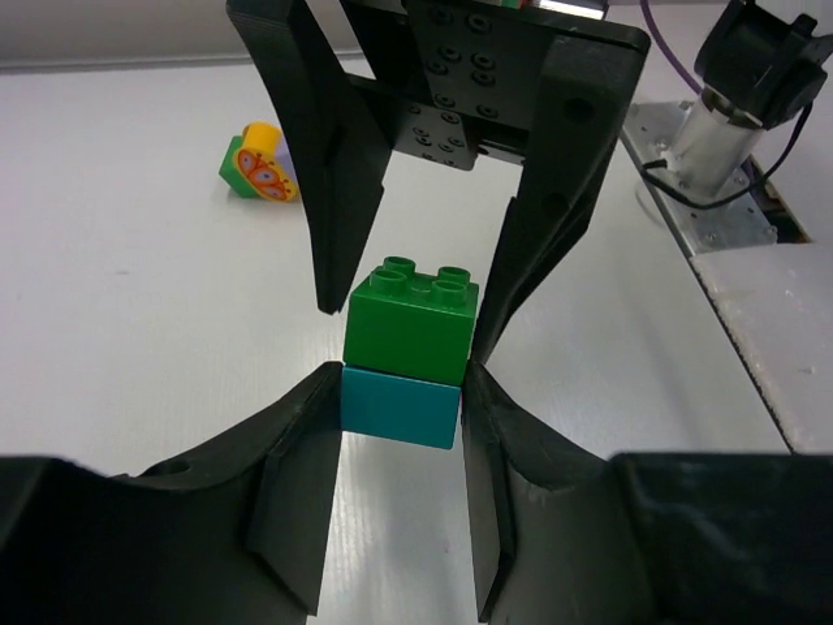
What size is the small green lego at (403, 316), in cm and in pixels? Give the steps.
Actual size ≈ 3.3 cm
Opposite edges: (350, 306), (472, 330)
Size in pixels = sqrt((472 - 350)^2 + (330 - 306)^2) = 124 px
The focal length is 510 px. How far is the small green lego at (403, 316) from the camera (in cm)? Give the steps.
Distance from the camera = focal length * actual size / size in pixels = 510 * 3.3 / 124 = 13.6 cm
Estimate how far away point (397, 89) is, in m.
0.180
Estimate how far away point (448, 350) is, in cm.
13.5
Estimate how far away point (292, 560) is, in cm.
8.9
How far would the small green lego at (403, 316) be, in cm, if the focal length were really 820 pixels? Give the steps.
Distance from the camera = focal length * actual size / size in pixels = 820 * 3.3 / 124 = 21.8 cm
